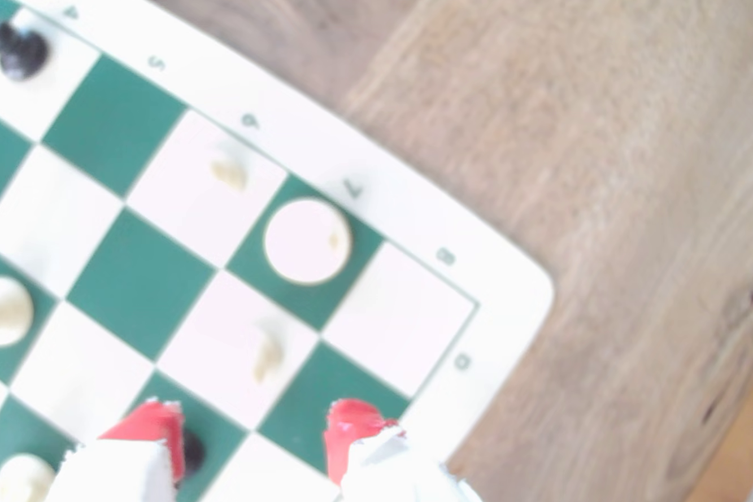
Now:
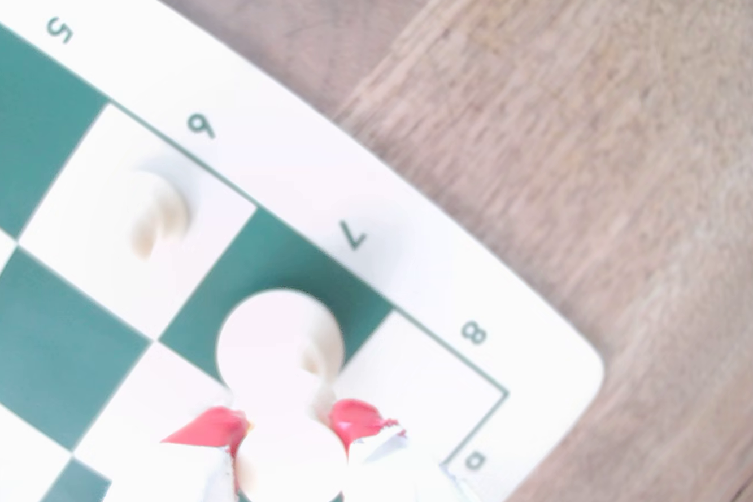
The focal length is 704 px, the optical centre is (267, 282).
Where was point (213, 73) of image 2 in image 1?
[257, 88]
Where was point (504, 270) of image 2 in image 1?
[461, 210]
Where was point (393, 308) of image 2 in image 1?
[385, 239]
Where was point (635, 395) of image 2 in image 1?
[585, 310]
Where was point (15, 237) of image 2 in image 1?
[123, 199]
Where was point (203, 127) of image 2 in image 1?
[252, 123]
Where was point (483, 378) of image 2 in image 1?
[457, 292]
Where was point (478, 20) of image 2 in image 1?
[424, 47]
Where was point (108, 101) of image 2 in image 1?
[189, 108]
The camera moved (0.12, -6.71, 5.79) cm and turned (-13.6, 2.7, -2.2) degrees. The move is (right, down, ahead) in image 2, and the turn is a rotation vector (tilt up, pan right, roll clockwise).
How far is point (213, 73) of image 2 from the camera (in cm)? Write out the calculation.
In image 1: (257, 88)
Lens distortion: too large to triangulate
Depth by eye ≈ 13.2 cm
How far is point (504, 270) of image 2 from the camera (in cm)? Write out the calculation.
In image 1: (461, 210)
Lens distortion: too large to triangulate
Depth by eye ≈ 14.4 cm
